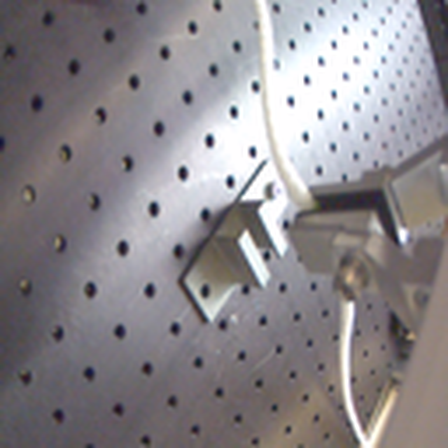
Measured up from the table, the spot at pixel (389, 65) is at 0 millimeters.
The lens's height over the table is 189 millimeters.
